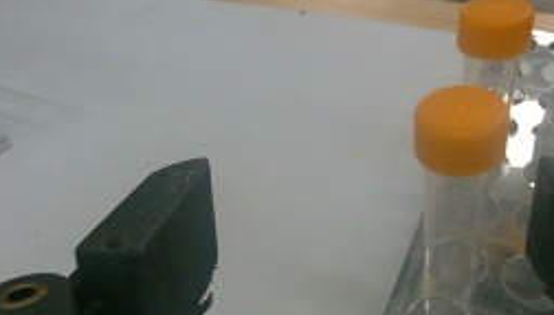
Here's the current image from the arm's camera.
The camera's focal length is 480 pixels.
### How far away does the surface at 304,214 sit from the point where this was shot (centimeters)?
roughly 25.7 cm

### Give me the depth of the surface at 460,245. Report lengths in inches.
roughly 4.7 in

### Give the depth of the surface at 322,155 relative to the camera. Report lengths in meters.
roughly 0.291 m

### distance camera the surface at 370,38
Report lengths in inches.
roughly 15.4 in

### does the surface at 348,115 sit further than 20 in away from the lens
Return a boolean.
false

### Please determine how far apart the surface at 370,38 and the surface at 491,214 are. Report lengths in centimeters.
roughly 26.8 cm

